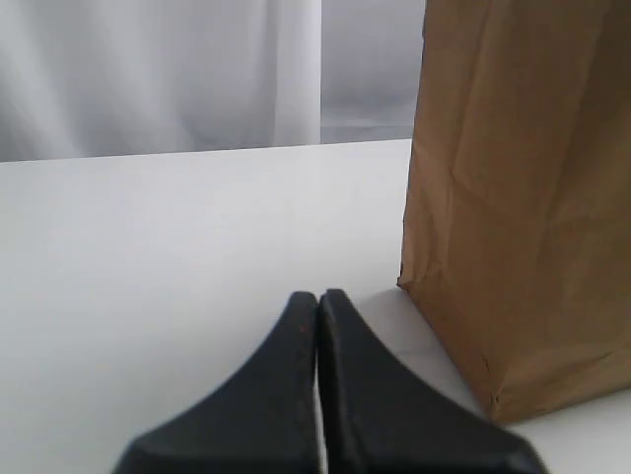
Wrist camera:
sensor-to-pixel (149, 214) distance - 20.2 inches
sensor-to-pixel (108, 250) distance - 18.2 inches
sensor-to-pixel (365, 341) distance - 3.6 inches
